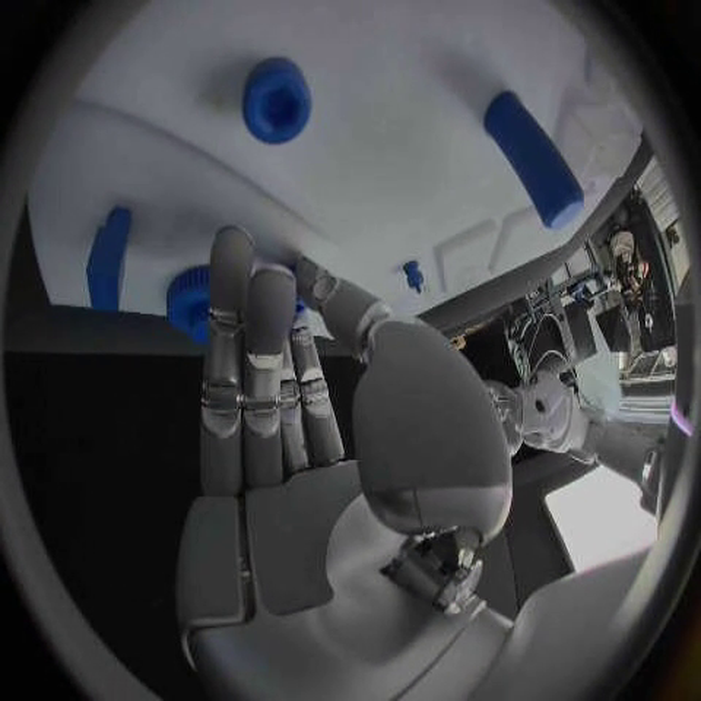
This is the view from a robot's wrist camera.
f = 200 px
In this image, the depth of the spot at (418,199) is roughly 83 mm.
Seen from the camera, the spot at (177,314) lies at a depth of 91 mm.
From the viewpoint of this photo, the spot at (183,281) is 81 mm away.
